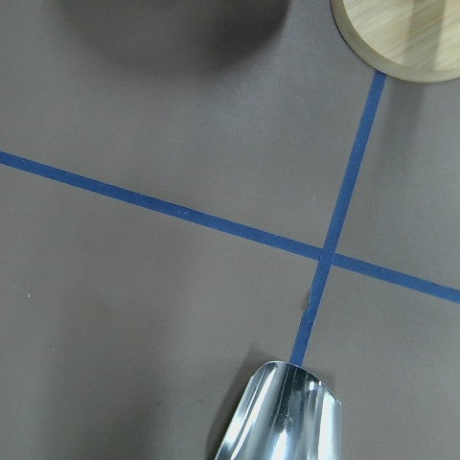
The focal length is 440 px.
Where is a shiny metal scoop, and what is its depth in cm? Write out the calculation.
Pixel: (286, 419)
Endpoints: (236, 410), (340, 410)
Apparent span = 340 - 236 = 104 px
Real span ≈ 7.9 cm
Depth = focal length · real span / apparent span = 440 · 7.9 / 104 = 33.4 cm
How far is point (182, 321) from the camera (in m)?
0.353
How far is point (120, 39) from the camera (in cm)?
37.1
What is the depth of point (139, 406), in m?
0.349
